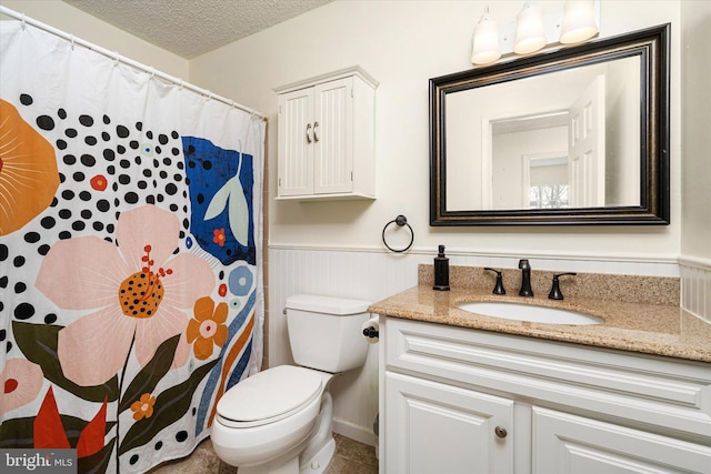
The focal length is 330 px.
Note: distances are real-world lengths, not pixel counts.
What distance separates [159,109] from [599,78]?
186 centimetres

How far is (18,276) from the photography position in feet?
3.73

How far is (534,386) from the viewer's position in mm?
901

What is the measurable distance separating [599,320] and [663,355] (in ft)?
1.02

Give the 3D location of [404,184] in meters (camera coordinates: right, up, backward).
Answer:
(0.25, 0.26, -1.64)

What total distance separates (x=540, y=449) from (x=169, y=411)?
5.13ft

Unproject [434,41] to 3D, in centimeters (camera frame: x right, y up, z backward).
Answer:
(38, 93, -156)

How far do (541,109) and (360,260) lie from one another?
1062mm

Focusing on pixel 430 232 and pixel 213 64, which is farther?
pixel 213 64

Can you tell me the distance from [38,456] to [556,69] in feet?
8.01

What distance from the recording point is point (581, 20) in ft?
3.96

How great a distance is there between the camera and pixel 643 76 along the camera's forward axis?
117 centimetres

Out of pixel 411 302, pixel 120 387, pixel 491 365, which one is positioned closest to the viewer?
pixel 491 365

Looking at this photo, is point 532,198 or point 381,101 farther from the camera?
point 381,101

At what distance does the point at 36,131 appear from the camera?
3.83 feet

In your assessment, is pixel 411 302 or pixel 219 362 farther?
pixel 219 362

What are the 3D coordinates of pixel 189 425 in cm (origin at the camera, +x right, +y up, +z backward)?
(-83, -94, -164)

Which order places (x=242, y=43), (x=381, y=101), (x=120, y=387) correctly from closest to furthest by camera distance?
(x=120, y=387) < (x=381, y=101) < (x=242, y=43)

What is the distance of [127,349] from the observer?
1.41 metres

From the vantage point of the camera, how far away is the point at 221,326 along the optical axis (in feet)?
5.92

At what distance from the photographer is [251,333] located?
2.00 m

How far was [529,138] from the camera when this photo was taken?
53.6 inches

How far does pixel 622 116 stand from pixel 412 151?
2.66 ft
